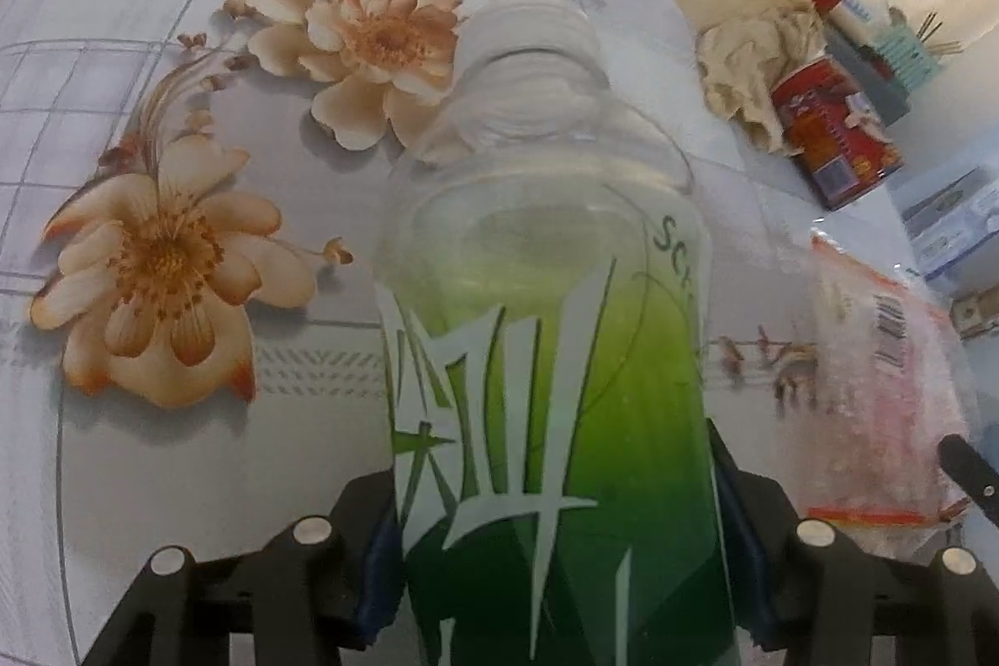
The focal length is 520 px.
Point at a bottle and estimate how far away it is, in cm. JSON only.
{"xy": [544, 255], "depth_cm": 8.3}
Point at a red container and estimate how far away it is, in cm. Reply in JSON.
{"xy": [829, 118], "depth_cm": 28.4}
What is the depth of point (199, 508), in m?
0.102
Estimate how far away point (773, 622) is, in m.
0.061
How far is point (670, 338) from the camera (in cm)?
8.5
